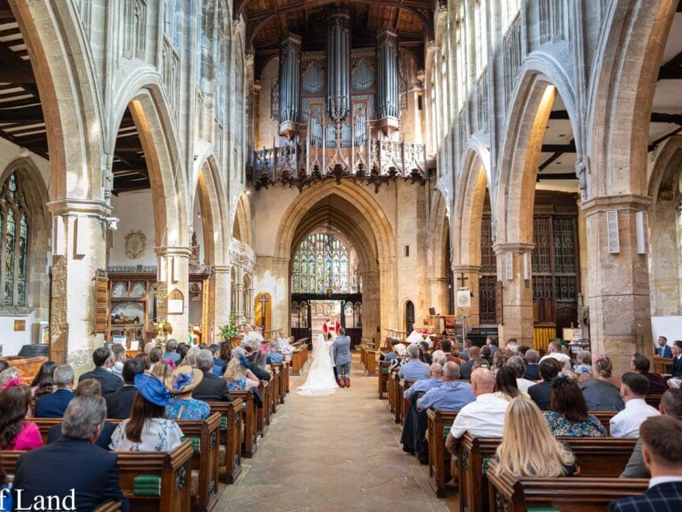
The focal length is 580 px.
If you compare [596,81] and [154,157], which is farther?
[154,157]

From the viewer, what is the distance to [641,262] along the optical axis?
7.48m

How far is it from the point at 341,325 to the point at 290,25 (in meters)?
14.0

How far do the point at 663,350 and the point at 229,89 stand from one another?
1293 cm

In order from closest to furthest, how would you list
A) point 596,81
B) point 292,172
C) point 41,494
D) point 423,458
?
1. point 41,494
2. point 423,458
3. point 596,81
4. point 292,172

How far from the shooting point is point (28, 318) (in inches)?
549

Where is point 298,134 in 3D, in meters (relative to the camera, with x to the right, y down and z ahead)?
(-1.55, -4.43, 21.10)

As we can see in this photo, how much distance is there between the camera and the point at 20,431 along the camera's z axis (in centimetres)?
333

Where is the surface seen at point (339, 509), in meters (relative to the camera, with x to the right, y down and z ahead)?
(-0.01, 2.07, 4.74)

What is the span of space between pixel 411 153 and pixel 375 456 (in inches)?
603

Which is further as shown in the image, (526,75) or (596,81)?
(526,75)

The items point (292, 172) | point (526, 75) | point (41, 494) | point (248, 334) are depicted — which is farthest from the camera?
point (292, 172)

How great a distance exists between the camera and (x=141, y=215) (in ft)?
60.7

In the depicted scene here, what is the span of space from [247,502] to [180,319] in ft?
23.8

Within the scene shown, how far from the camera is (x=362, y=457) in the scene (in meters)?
6.57

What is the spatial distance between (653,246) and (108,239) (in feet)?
50.5

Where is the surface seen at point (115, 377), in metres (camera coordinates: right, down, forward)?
(-2.12, 1.14, 5.38)

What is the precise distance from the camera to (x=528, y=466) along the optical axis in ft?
9.80

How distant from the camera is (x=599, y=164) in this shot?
25.3ft

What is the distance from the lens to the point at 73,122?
732 cm

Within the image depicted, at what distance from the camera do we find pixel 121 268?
17.6 meters

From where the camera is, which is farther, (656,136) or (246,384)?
(656,136)

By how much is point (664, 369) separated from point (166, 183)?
10.5 m
